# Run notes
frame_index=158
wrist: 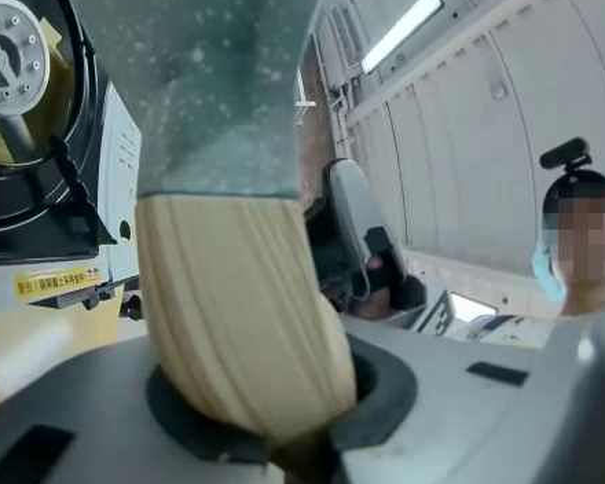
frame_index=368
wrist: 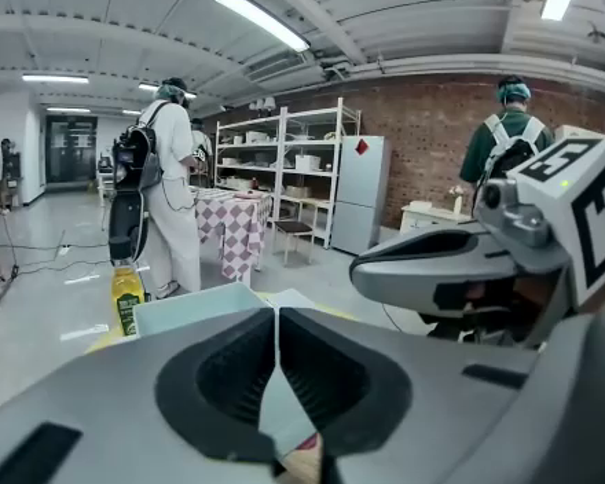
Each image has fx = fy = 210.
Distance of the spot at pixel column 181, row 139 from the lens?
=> 1.02 m
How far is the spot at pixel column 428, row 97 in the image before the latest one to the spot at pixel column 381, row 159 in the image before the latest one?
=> 1.09 m
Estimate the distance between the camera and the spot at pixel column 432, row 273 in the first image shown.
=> 2.28 m
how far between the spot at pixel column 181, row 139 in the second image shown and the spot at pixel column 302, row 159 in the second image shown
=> 2.07 m
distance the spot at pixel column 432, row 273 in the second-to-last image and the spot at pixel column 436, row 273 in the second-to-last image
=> 0.07 m
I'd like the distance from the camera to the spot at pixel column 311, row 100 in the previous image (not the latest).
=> 2.89 m
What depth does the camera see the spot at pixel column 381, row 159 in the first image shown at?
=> 2.76 m
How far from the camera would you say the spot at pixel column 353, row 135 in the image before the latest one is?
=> 3.20 m
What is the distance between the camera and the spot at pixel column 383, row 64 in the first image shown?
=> 2.10 m
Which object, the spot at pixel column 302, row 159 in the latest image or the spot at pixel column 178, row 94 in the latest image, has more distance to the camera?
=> the spot at pixel column 302, row 159 in the latest image
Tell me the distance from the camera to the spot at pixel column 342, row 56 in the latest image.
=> 2.28 m
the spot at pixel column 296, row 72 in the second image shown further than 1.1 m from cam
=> yes
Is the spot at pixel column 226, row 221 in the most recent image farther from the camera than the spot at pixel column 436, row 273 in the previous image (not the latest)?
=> no
